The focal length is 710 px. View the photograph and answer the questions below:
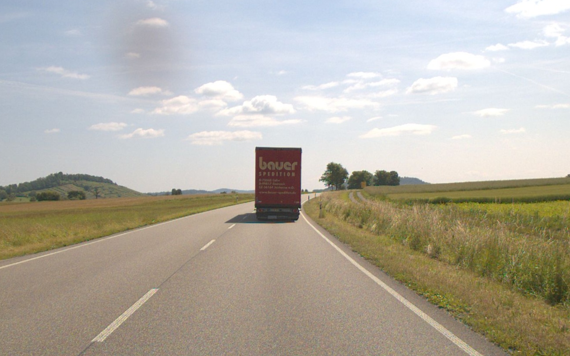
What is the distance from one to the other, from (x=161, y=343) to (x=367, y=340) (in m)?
2.14

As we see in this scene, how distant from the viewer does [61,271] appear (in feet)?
46.0

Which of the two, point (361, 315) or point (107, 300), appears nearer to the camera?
point (361, 315)

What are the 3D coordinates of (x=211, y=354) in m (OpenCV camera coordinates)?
(-0.70, 1.61, 6.72)

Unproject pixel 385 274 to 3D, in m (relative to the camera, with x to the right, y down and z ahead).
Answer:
(1.93, 1.77, 13.56)

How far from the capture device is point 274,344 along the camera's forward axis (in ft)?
23.6

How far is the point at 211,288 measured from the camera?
11259 mm

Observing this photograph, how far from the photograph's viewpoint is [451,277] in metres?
13.1

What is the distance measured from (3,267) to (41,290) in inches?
171

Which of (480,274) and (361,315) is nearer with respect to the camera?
(361,315)

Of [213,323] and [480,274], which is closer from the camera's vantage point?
[213,323]

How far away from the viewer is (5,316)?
28.5ft

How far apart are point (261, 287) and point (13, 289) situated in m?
3.98

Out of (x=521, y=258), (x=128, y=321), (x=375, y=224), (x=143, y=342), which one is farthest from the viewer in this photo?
(x=375, y=224)

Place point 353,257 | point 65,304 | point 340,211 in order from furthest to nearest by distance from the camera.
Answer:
point 340,211
point 353,257
point 65,304

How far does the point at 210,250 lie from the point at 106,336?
11356 millimetres

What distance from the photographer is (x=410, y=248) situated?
19870 mm

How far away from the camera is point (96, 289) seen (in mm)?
11226

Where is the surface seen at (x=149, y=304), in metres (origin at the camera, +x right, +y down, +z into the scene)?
(-1.86, 1.65, 9.66)

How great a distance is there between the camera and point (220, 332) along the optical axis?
7805 millimetres

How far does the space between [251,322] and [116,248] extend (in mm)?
12352

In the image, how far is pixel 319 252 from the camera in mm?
18885

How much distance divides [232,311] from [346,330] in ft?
5.93
